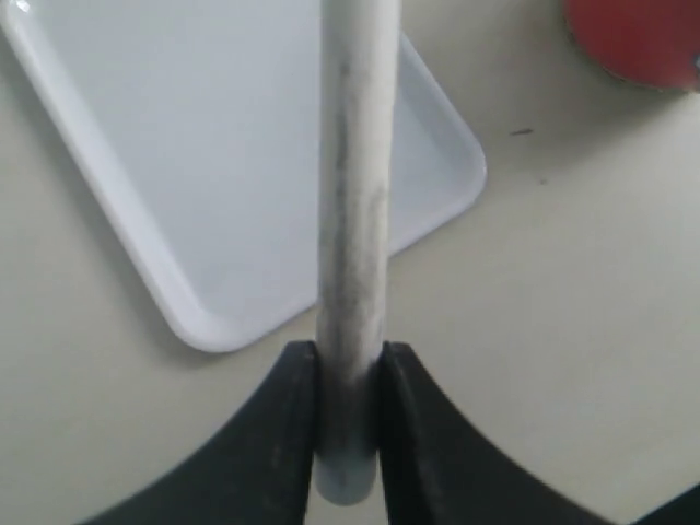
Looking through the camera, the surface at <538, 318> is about 30 cm away.
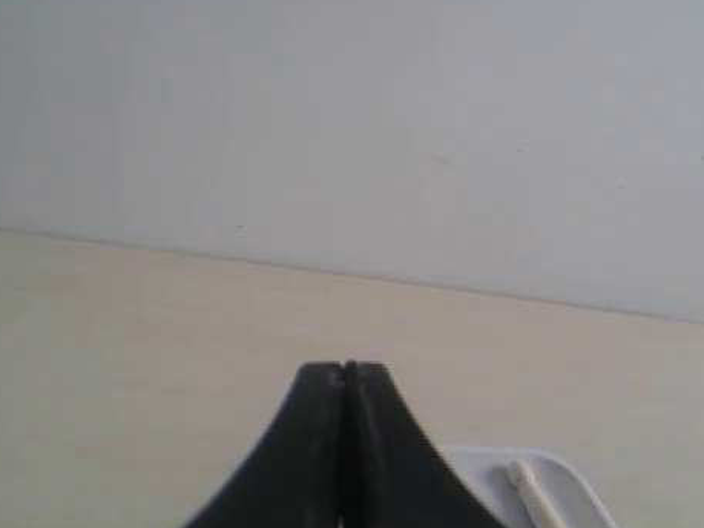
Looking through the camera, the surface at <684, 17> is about 60 cm away.
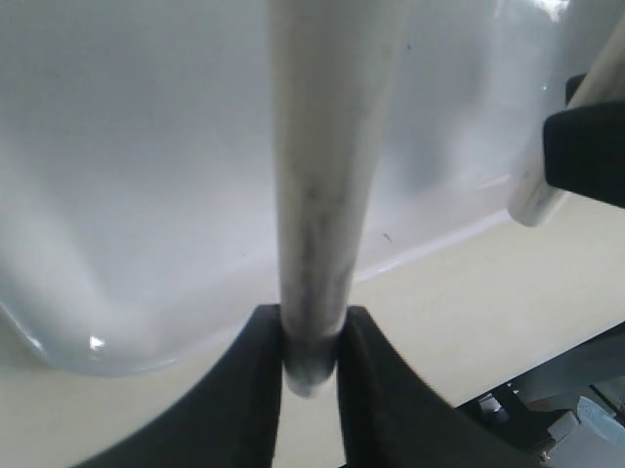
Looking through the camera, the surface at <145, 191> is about 12 cm away.
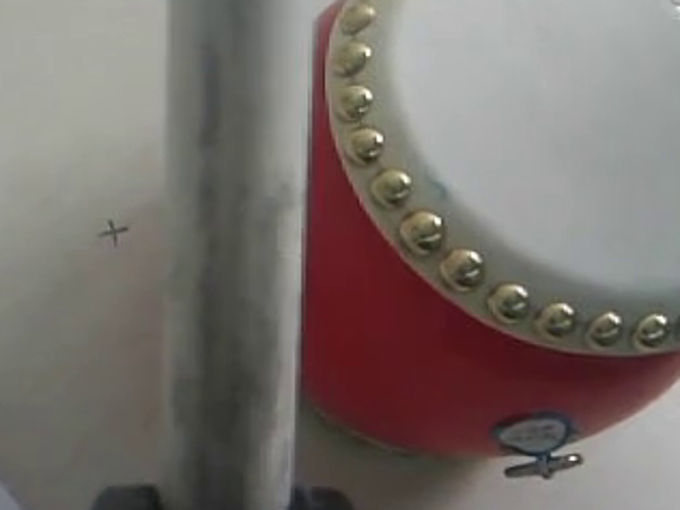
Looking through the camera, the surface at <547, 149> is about 26 cm away.
